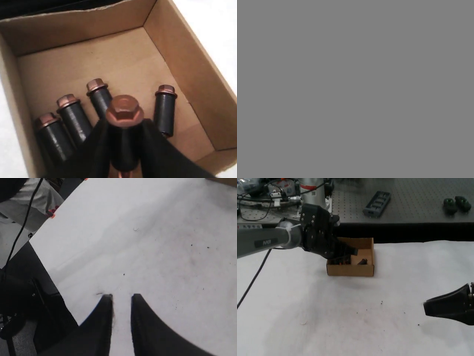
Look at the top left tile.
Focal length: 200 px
1. Find the depth of the surface at (x=18, y=45). [cm] Tell me briefly.
Roughly 17.9 centimeters.
2. the open cardboard box seen at (x=195, y=79) vs the black sleeve seen at (x=122, y=156), which is further away
Answer in a sentence.
It would be the open cardboard box.
3. Answer this for the image: the surface at (x=140, y=117) closer to the camera than the surface at (x=55, y=74)?
Yes.
4. Say whether the surface at (x=218, y=87) sits closer to the lens than the surface at (x=74, y=60) does.
Yes.
5. Give me the depth of the surface at (x=232, y=77). [cm] Answer in a sentence.
That's 24.0 centimeters.
6. Depth of the surface at (x=46, y=72) from the viewer? [cm] Answer in a sentence.
Its depth is about 19.1 centimeters.
